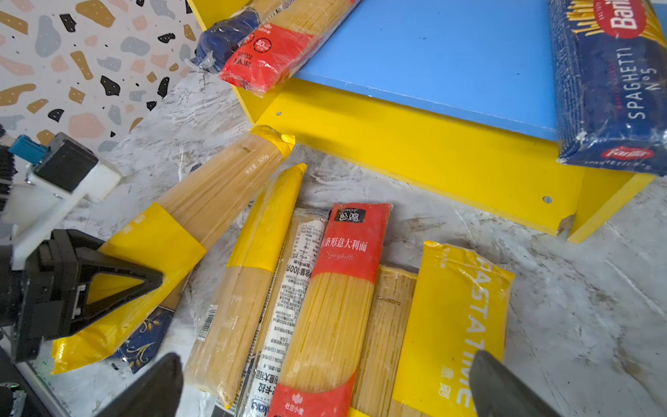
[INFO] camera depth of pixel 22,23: 47.2 cm
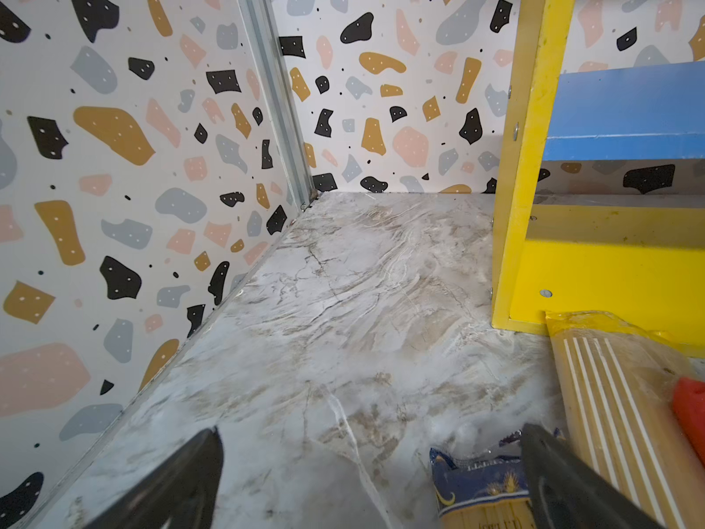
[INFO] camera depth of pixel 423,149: 46.8 cm
